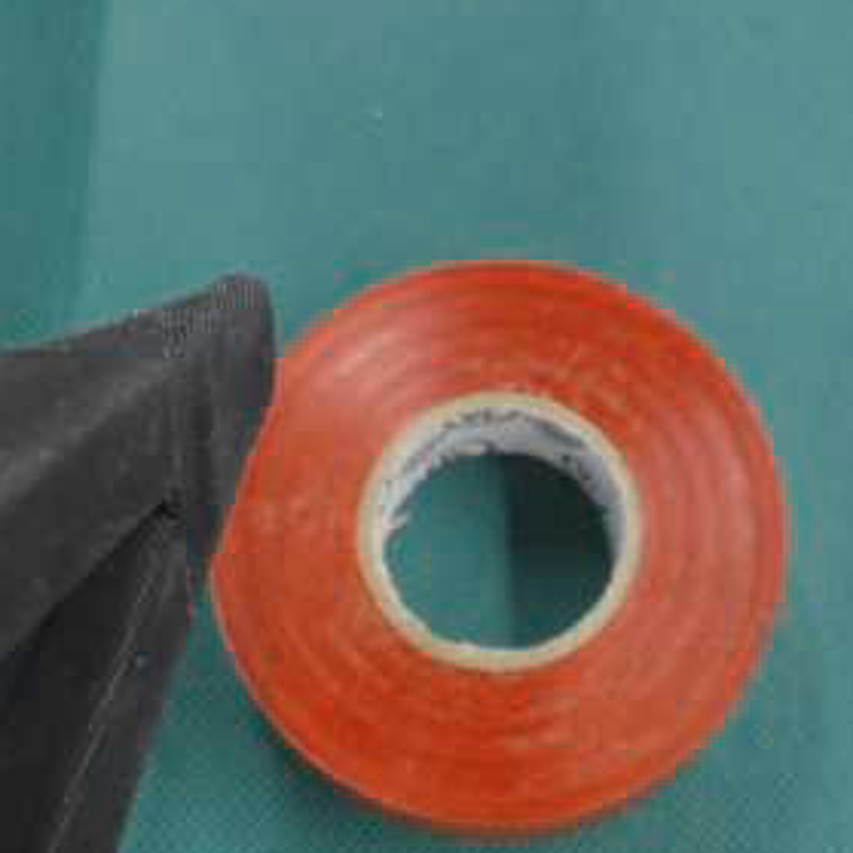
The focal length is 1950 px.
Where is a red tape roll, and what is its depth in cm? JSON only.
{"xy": [444, 365], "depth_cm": 25.1}
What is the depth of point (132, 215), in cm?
28.0
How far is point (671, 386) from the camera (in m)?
0.250
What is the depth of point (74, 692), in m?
0.134
